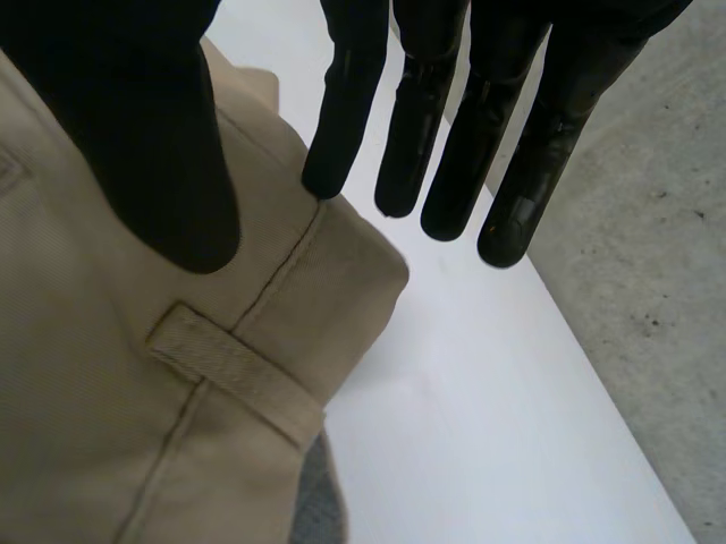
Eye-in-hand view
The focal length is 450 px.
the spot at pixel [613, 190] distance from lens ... 50 cm
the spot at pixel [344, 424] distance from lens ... 20 cm
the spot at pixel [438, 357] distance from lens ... 28 cm
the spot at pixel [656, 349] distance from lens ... 46 cm
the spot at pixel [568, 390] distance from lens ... 41 cm
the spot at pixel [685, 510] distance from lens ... 44 cm
